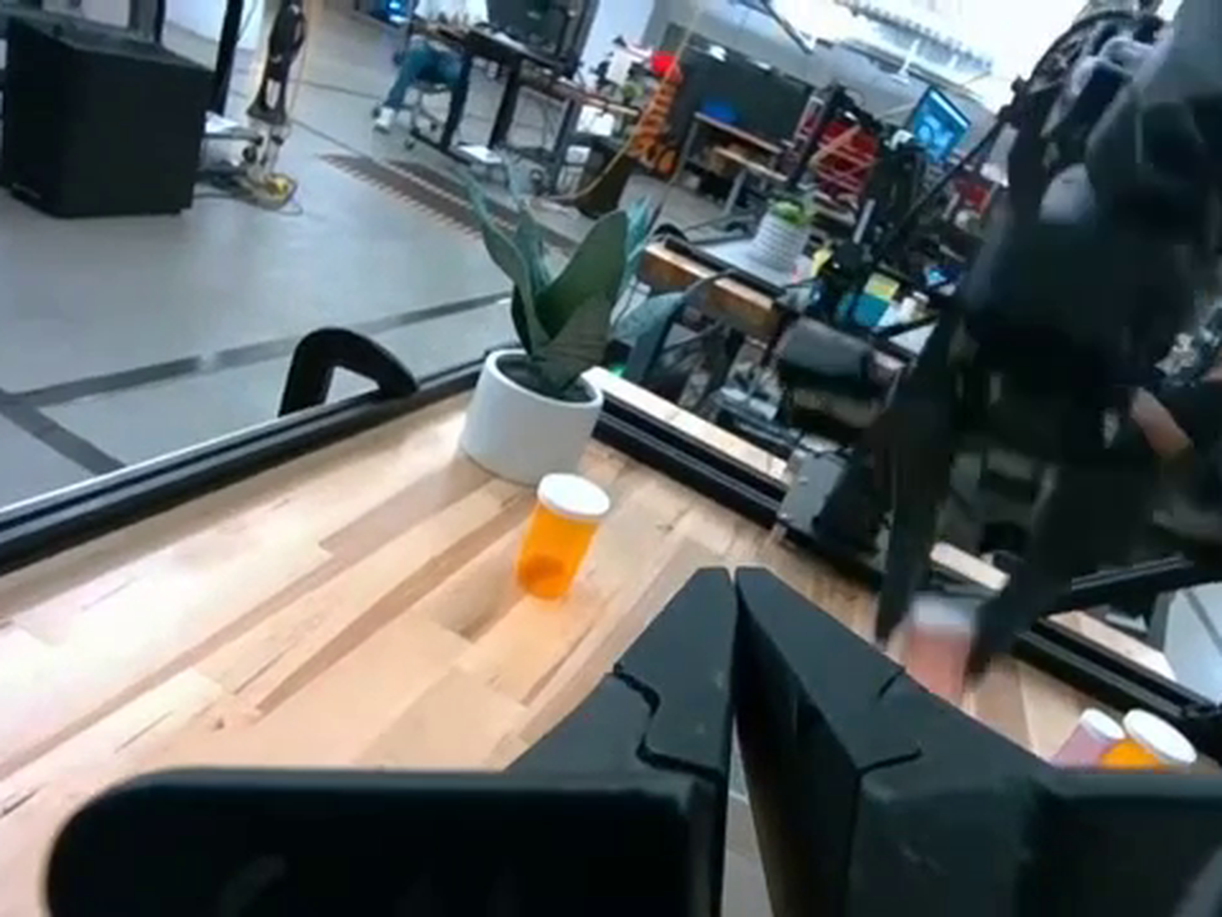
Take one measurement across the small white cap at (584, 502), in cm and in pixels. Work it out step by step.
Physical size ≈ 4.5 cm
Endpoints: (544, 482), (607, 514)
Apparent size = sqrt((607 - 544)^2 + (514 - 482)^2) = 71 px
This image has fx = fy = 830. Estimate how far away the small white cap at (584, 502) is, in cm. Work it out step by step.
Depth = focal length * physical size / apparent size = 830 * 4.5 / 71 = 52.6 cm
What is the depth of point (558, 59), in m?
4.77
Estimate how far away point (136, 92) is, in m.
2.91
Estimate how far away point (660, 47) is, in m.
4.62
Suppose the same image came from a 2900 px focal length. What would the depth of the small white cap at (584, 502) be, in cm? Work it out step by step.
Depth = focal length * physical size / apparent size = 2900 * 4.5 / 71 = 183.8 cm
